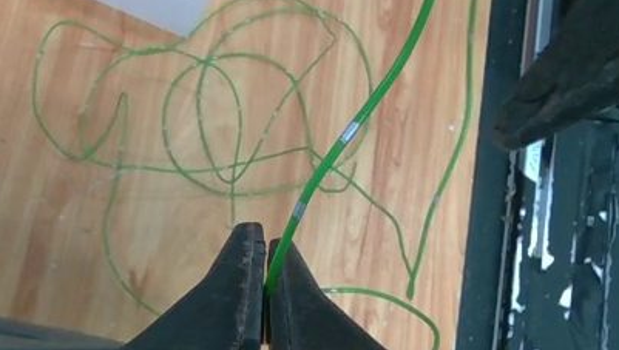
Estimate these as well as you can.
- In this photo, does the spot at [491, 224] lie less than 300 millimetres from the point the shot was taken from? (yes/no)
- No.
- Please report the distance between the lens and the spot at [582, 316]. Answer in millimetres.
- ~448 millimetres.
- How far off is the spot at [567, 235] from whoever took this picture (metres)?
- ~0.459 metres.
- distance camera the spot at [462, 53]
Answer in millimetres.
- ~476 millimetres.
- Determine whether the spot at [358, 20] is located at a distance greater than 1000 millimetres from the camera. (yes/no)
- No.
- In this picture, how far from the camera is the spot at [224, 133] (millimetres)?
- ~433 millimetres.
